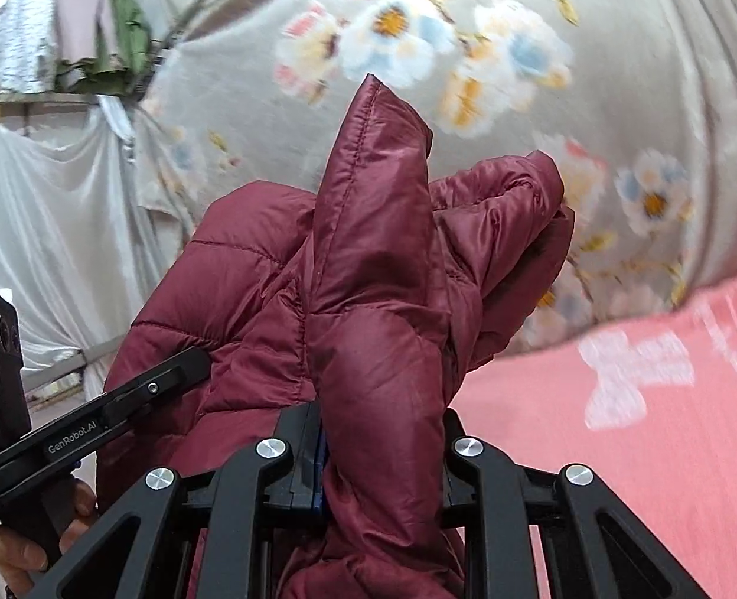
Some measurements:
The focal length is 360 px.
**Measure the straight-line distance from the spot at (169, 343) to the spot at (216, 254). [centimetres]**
5.9 cm

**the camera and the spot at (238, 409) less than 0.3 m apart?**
Yes

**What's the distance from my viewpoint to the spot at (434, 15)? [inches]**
20.6 in

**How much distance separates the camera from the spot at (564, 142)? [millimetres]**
551 mm

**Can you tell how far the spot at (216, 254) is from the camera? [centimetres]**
20.1 cm

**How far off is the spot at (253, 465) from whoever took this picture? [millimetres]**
73 mm

